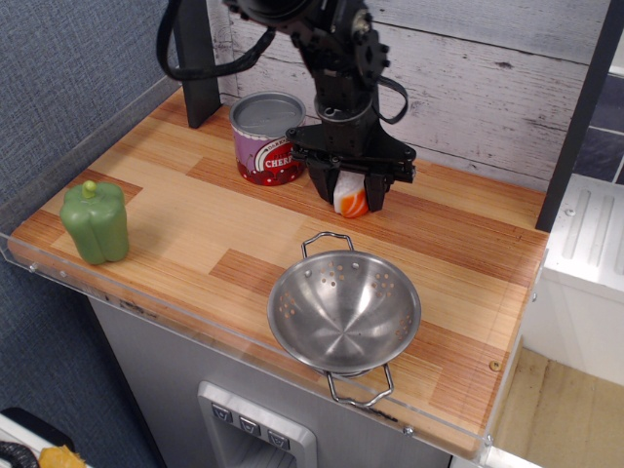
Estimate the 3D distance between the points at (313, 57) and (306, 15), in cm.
11.0
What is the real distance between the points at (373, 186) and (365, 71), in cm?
10.8
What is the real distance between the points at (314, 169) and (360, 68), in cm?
11.5
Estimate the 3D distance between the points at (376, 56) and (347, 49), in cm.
4.1
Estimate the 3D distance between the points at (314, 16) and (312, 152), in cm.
16.4
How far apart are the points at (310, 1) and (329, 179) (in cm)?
21.6
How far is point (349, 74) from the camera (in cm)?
37.3
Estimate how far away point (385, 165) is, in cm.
44.4
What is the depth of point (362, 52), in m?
0.356
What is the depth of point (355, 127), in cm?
41.2
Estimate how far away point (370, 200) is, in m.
0.473
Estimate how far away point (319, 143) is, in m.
0.451
